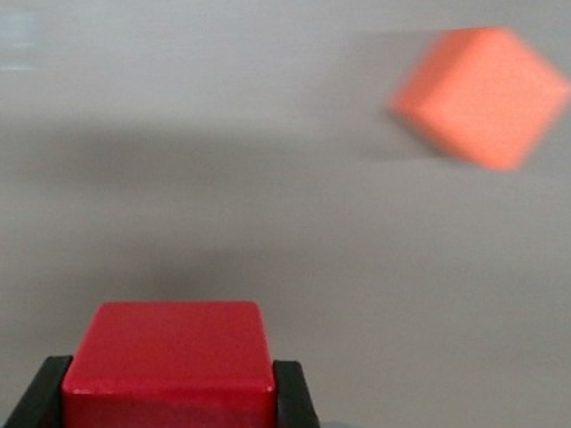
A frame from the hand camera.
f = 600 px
| closest to lens, the point at <135, 211> or the red block seen at <169, 411> | the red block seen at <169, 411> |
| the point at <191, 0>-to-point at <337, 382> depth gap | 2.8 inches |
| spatial distance the point at <98, 30> to the red block seen at <169, 411> | 8.2 inches |
| the point at <424, 337> to the point at <337, 382> dist | 2.2 inches |
| relative depth the point at <424, 337> wrt the point at <98, 30> | 3.2 inches |
